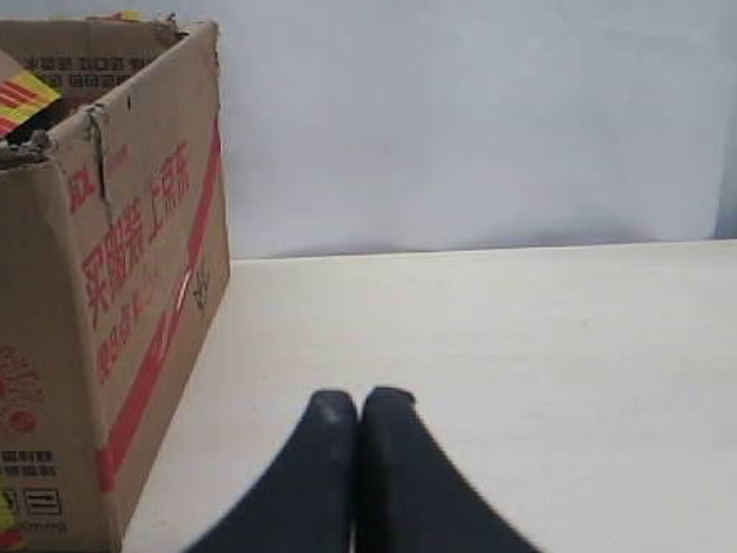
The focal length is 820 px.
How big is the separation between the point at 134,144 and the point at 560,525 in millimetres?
262

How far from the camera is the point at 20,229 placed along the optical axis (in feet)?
0.965

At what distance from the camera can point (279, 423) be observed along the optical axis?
466 mm

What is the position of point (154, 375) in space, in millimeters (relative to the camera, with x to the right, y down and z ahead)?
(-110, 51, 423)

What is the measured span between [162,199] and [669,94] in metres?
0.415

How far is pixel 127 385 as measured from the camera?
0.378 metres

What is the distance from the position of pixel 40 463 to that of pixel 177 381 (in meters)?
0.133

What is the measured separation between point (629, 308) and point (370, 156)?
0.229 metres

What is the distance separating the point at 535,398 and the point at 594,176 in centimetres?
25.9

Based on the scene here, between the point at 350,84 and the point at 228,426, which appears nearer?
the point at 228,426

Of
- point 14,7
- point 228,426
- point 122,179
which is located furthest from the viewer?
point 14,7

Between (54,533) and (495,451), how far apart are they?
0.218m

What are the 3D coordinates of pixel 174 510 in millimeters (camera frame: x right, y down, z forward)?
(-95, 115, 406)

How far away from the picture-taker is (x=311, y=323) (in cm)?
57.6

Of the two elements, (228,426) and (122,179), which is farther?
(228,426)

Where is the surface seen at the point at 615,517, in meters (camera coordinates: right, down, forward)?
(0.114, 0.111, 0.390)

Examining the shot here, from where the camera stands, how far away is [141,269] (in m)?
0.391

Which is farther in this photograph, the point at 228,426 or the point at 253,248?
the point at 253,248

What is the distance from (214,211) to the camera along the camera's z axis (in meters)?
0.550

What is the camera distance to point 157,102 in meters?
0.403

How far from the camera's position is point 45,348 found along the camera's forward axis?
1.049 feet

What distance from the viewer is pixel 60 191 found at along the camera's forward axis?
0.293m

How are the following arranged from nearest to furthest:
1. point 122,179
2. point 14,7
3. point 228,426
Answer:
point 122,179 < point 228,426 < point 14,7
